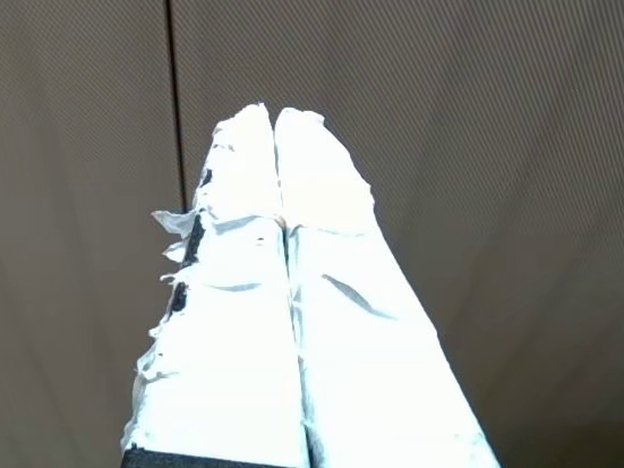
From the camera's point of view, is the spot at pixel <462, 345> or the spot at pixel <17, 57> farther away?
A. the spot at pixel <462, 345>
B. the spot at pixel <17, 57>
=> A.
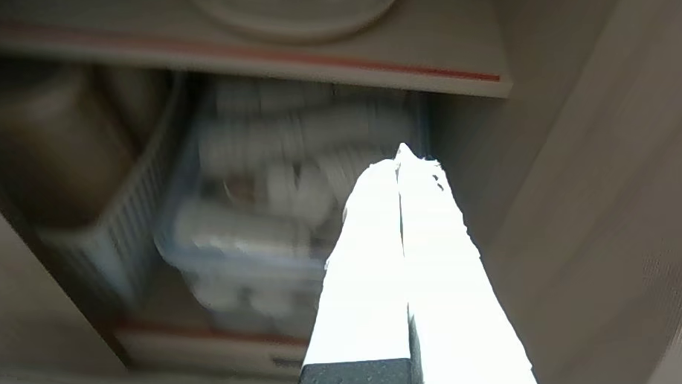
From the camera's point of view, is the spot at pixel <400, 51> or the spot at pixel <541, 330> farther away?
A. the spot at pixel <400, 51>
B. the spot at pixel <541, 330>
=> A.
